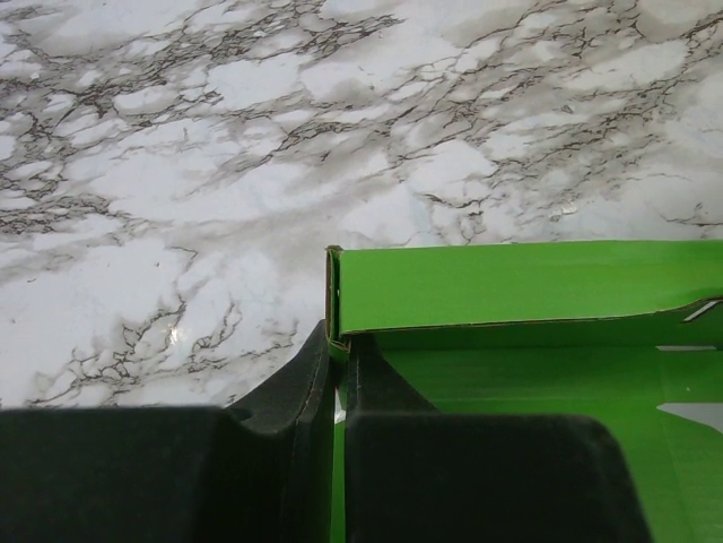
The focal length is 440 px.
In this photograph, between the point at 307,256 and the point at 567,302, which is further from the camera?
the point at 307,256

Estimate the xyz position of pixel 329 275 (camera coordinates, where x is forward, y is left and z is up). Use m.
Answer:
(0.109, 0.009, 0.000)

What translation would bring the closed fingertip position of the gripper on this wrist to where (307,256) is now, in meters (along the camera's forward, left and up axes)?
(0.063, 0.021, 0.029)

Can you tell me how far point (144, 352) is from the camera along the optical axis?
0.198m

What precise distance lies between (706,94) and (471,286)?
225mm

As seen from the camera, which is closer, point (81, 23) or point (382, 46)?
point (382, 46)

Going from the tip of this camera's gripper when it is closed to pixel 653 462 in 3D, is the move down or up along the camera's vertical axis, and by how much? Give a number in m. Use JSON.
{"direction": "down", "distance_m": 0.051}

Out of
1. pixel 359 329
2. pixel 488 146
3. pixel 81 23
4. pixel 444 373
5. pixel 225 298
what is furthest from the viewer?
pixel 81 23

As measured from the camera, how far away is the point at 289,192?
228mm

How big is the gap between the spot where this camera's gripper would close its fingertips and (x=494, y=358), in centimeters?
6.4

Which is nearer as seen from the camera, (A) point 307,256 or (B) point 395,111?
(A) point 307,256

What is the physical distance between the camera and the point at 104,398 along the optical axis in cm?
19.1

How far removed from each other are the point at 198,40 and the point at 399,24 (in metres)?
0.130

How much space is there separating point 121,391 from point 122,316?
0.036 metres

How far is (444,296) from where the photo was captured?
0.337ft

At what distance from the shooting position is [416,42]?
26.7 centimetres

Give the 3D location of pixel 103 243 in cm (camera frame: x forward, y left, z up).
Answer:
(22.5, 13.4, 1.7)

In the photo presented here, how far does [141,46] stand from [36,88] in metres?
0.070

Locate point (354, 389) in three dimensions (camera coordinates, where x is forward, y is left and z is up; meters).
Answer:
(0.088, 0.002, -0.022)

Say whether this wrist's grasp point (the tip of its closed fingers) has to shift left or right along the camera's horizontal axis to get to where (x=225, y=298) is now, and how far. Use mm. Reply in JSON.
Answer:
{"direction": "left", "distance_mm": 59}

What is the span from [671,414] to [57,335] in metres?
0.267

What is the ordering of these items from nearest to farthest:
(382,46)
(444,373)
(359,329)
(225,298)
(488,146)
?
(359,329) < (444,373) < (225,298) < (488,146) < (382,46)

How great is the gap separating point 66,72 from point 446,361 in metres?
0.299

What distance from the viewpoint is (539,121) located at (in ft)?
0.767

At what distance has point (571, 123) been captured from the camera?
232 mm

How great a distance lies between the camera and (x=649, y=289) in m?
0.103

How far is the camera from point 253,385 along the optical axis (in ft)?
0.617
